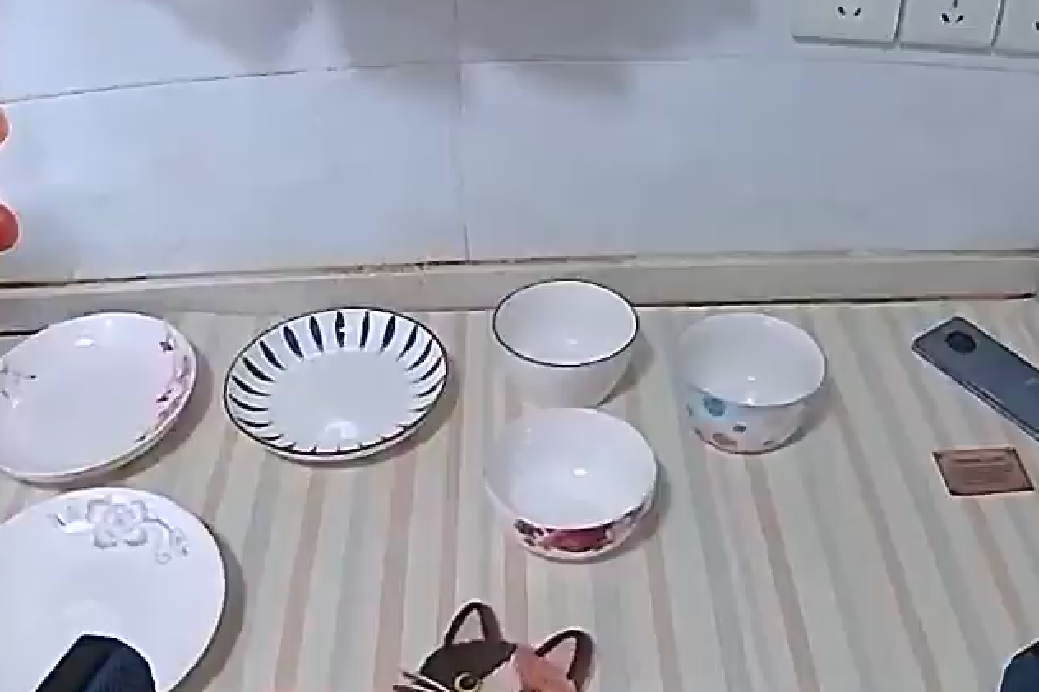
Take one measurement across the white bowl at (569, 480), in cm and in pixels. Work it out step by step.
Physical size ≈ 12.5 cm
Opposite edges: (485, 484), (656, 484)
Size in the image = 656 − 485 = 171 px
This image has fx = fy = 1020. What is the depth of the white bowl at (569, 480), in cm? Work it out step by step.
Depth = focal length × physical size ÷ size in the image = 1020 × 12.5 ÷ 171 = 74.6 cm
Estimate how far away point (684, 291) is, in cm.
92.3
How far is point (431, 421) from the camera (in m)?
0.800
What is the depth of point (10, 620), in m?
0.625
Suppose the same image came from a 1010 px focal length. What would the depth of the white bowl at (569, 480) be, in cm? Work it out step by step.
Depth = focal length × physical size ÷ size in the image = 1010 × 12.5 ÷ 171 = 73.8 cm
